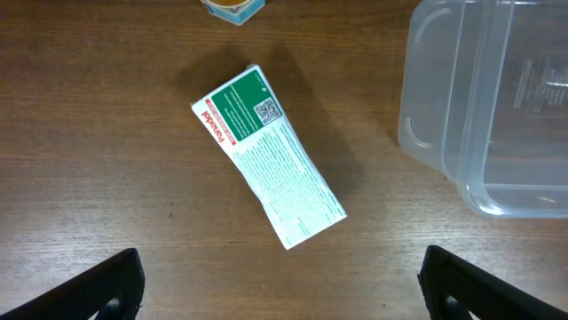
Q: From the spot at 532,104, how far is the spot at 404,264?
(A) 123.2 centimeters
(B) 63.0 centimeters
(C) 16.5 centimeters
(D) 32.2 centimeters
A: (C) 16.5 centimeters
Q: How far off is the spot at 409,304 from whoever took this picture?
(A) 14.8 centimeters
(B) 8.5 centimeters
(C) 4.8 centimeters
(D) 26.0 centimeters
A: (D) 26.0 centimeters
Q: In the actual world, the spot at 271,75 is how far from the spot at 409,304?
(A) 64.4 centimeters
(B) 23.4 centimeters
(C) 106.8 centimeters
(D) 38.9 centimeters
A: (B) 23.4 centimeters
Q: Camera distance of the spot at 532,104?
(A) 32.8 centimeters
(B) 47.8 centimeters
(C) 22.5 centimeters
A: (C) 22.5 centimeters
Q: Could you check which is nearer to the camera, the spot at 271,75 or the spot at 404,264?
(A) the spot at 271,75
(B) the spot at 404,264
A: (A) the spot at 271,75
Q: depth of the spot at 376,32
(A) 20.7 centimeters
(B) 145.4 centimeters
(C) 39.7 centimeters
(D) 76.0 centimeters
A: (A) 20.7 centimeters
Q: Find the distance between the spot at 47,189 and the camera.
(A) 12.0 centimeters
(B) 21.8 centimeters
A: (B) 21.8 centimeters
